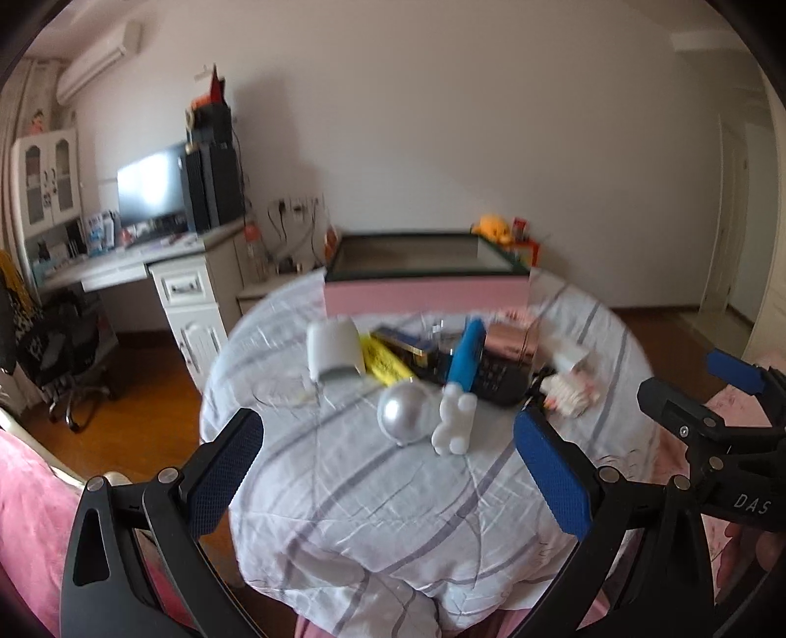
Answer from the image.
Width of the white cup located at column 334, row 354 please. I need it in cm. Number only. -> 5.1
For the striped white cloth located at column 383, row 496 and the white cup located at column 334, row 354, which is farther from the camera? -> white cup
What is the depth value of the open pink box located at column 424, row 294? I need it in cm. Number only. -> 38.4
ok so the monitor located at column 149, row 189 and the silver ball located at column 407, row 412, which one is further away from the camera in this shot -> monitor
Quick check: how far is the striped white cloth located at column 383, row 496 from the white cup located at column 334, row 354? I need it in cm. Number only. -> 13.8
